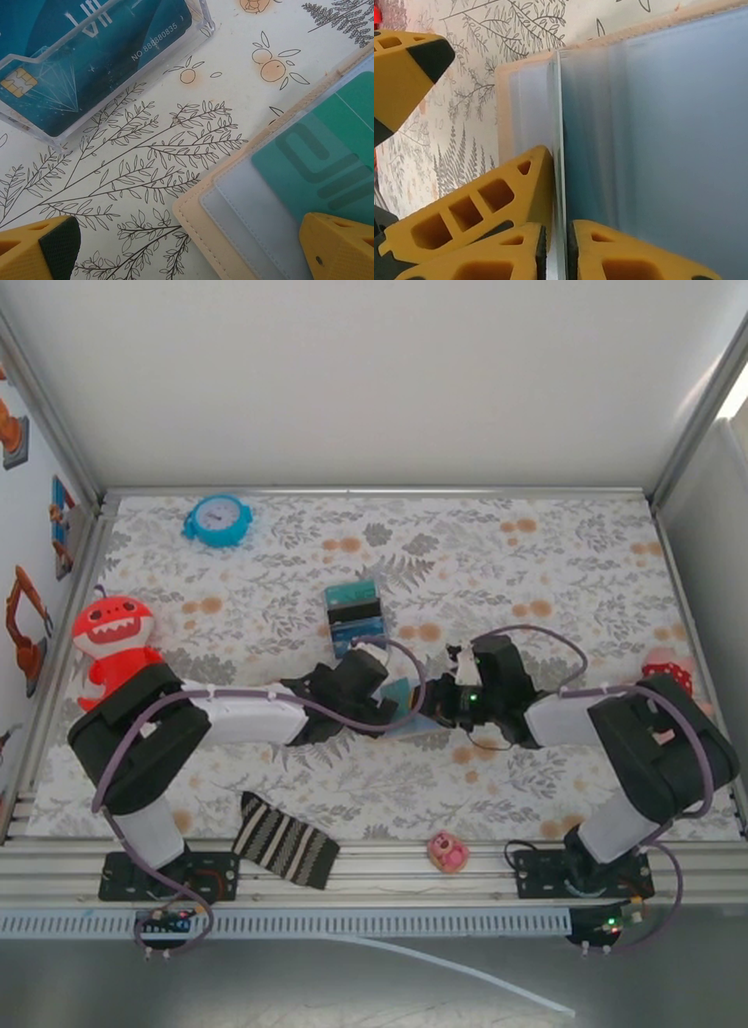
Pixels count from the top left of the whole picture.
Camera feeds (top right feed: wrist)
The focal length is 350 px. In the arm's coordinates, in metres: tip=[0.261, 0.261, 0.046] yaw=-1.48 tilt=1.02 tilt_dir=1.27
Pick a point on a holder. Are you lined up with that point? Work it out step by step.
Holder: pixel (523, 114)
Going straight down, the gripper lands at: (633, 213)
Gap right in the image ≈ -0.071 m
Gap up in the image ≈ 0.024 m
Image right, in the arm's axes = (cos(yaw), sin(yaw)) = (cos(-1.48), sin(-1.48)) = (0.091, -0.996)
Image up, in the arm's axes = (-sin(yaw), cos(yaw)) = (0.996, 0.091)
Move = gap right * image right + gap up * image up = -0.071 * (0.091, -0.996) + 0.024 * (0.996, 0.091) = (0.017, 0.073) m
Goal = tip + move = (0.261, 0.261) + (0.017, 0.073) = (0.278, 0.334) m
Length of the move = sqrt(0.017^2 + 0.073^2) = 0.075 m
Lined up (within 0.02 m)? 0.075 >= 0.02, so no
